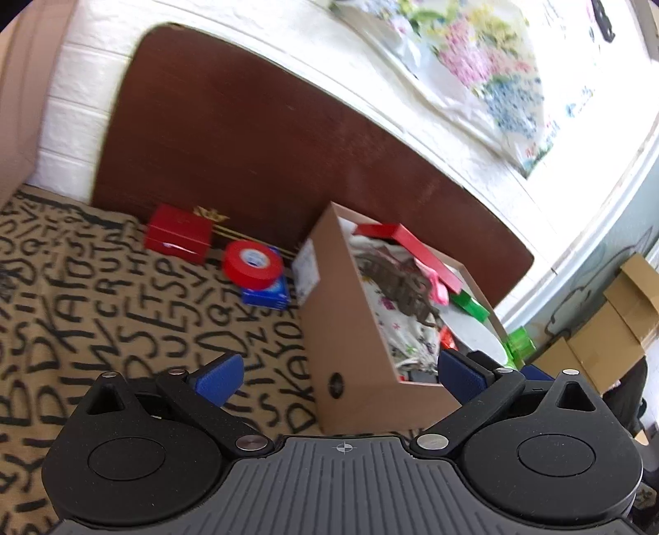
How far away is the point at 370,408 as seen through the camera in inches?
9.56

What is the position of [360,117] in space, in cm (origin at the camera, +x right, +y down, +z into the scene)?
(2.3, -20.1, 34.4)

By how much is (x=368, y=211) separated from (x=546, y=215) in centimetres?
48.4

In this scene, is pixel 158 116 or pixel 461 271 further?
pixel 461 271

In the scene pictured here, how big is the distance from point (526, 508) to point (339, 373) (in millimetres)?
254

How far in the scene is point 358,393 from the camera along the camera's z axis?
25.4 centimetres

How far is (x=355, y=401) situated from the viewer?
0.252 metres

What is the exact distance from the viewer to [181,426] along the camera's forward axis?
0.200 ft

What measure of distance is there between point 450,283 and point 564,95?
395 mm

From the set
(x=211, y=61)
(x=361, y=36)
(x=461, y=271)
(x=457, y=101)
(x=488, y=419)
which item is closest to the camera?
(x=488, y=419)

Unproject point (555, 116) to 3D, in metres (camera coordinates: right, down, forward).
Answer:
(0.366, -0.280, 0.376)

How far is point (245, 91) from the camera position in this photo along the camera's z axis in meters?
0.288

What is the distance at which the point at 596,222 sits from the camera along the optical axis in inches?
26.53

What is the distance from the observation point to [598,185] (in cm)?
59.6

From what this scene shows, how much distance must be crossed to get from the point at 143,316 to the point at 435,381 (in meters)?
0.297

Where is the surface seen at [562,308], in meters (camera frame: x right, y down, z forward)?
(0.857, 0.112, 0.969)

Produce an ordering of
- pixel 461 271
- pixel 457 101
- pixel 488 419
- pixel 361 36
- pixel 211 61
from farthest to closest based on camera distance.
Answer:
pixel 461 271 > pixel 457 101 > pixel 361 36 > pixel 211 61 > pixel 488 419

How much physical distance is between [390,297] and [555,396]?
269 mm

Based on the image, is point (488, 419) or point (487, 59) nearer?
point (488, 419)

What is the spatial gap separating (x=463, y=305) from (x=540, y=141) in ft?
0.965

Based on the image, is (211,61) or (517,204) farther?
(517,204)

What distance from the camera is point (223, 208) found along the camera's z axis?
376 millimetres

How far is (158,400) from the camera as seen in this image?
80 mm
